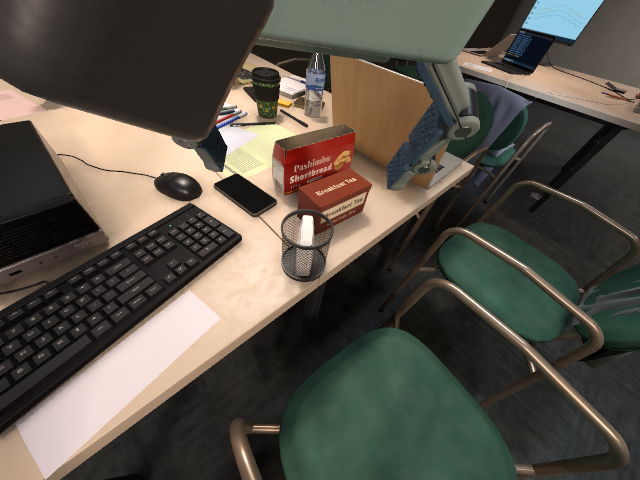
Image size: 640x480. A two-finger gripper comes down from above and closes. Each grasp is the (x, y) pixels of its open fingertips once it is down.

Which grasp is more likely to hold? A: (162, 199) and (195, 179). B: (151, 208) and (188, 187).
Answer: A

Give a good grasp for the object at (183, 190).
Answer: [[167, 198], [201, 185]]

